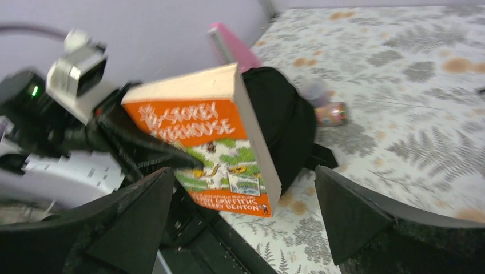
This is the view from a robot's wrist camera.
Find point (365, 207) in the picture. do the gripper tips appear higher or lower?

Higher.

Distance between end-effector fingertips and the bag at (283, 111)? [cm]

Approximately 31.4 centimetres.

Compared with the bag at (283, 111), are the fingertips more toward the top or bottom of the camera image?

Bottom.

